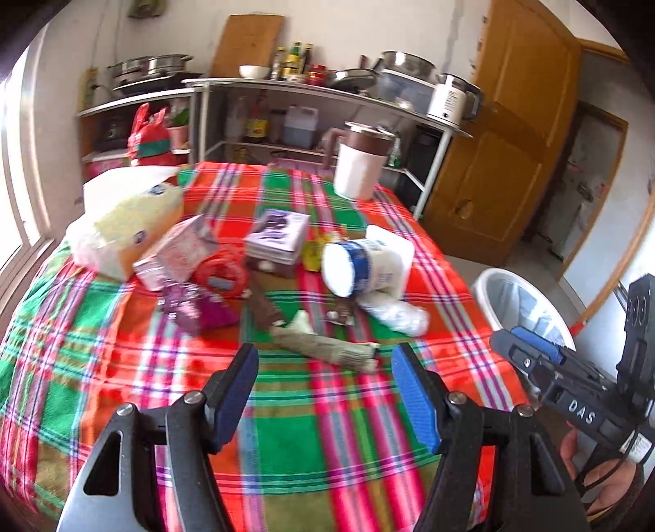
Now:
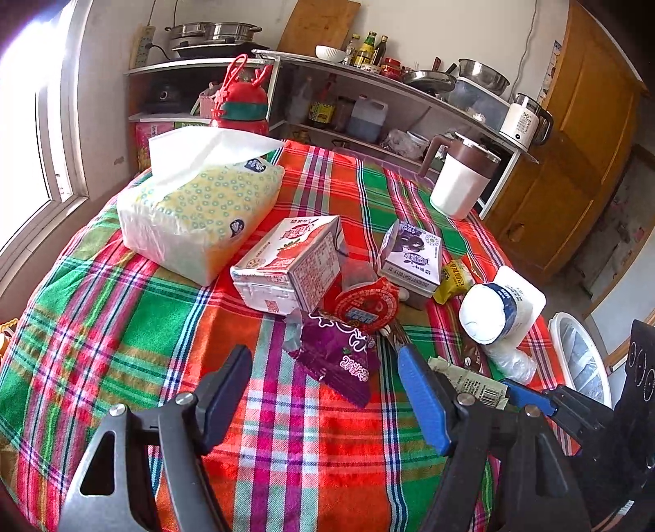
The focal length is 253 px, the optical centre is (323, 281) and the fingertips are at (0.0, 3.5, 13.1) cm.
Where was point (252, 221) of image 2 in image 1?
[154, 231]
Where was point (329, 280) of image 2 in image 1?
[196, 260]
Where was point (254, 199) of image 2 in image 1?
[154, 215]
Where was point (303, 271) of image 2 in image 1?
[168, 254]
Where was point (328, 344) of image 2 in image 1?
[173, 297]
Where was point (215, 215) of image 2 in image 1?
[124, 231]
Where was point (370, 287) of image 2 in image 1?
[213, 257]
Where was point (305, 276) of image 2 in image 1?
[170, 257]
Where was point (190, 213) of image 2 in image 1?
[109, 231]
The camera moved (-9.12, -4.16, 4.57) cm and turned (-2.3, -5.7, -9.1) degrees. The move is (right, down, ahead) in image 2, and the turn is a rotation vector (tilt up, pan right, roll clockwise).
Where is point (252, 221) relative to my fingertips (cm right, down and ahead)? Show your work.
Match in image 1: (154, 231)
Lens distortion: too large to triangulate
Depth by eye ≈ 19.0 cm
Right of the camera ≈ -5.6 cm
Down from the camera ≈ -4.7 cm
Offset = (right, down, depth) − fingertips = (-5.6, -4.7, 19.0) − (0.0, 3.5, 13.1) = (-5.6, -8.2, 5.9) cm
Would closing now pinch that exact spot? no
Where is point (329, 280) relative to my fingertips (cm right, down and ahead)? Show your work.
Match in image 1: (196, 260)
Lens distortion: too large to triangulate
Depth by eye ≈ 16.4 cm
Right of the camera = (x − centre x) × depth / focal length = (329 − 323) × 16.4 / 253 = 0.4 cm
Down from the camera = (y − centre y) × depth / focal length = (280 − 281) × 16.4 / 253 = -0.1 cm
Offset = (right, down, depth) − fingertips = (0.4, -0.1, 16.4) − (0.0, 3.5, 13.1) = (0.4, -3.6, 3.3) cm
Would closing now pinch that exact spot? no
